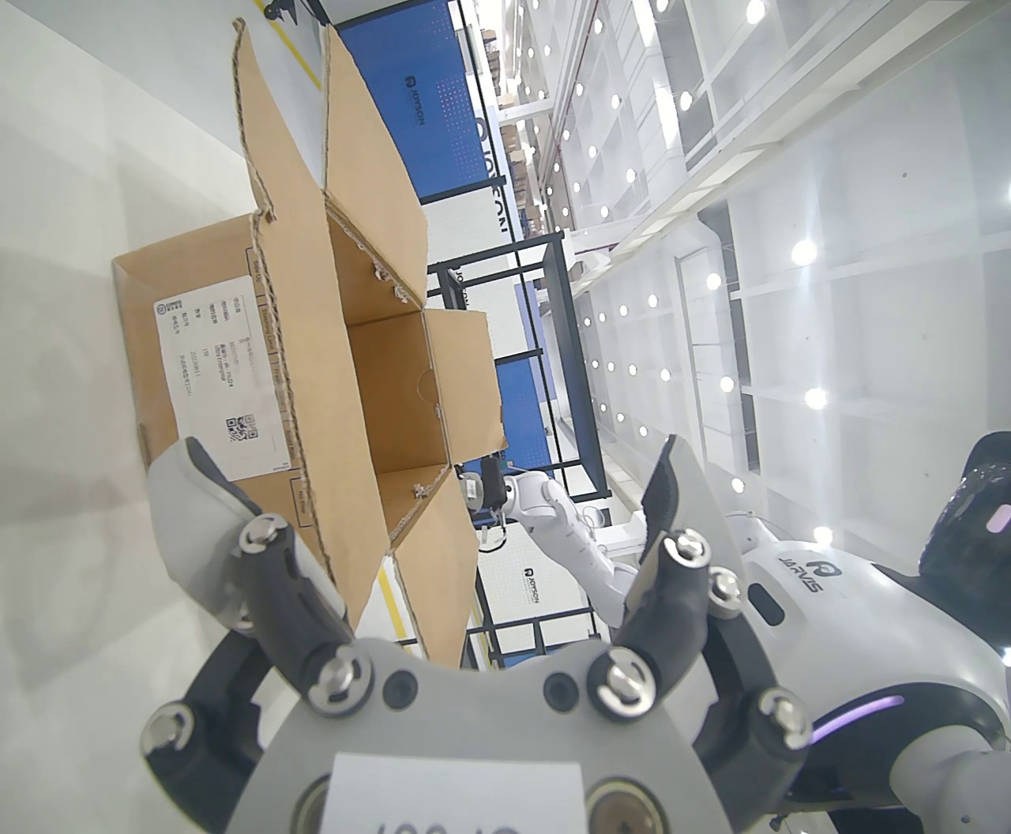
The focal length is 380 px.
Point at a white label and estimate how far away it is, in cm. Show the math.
Position in the image: (216, 360)
Edges: (200, 288), (240, 479)
Apparent size = √((240 - 200)² + (479 - 288)²) = 195 px
Physical size ≈ 12.8 cm
Depth = focal length · physical size / apparent size = 380 · 12.8 / 195 = 24.9 cm
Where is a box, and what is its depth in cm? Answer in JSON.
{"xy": [247, 355], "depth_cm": 24.1}
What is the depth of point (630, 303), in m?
6.402
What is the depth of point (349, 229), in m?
0.270
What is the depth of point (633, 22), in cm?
410.5
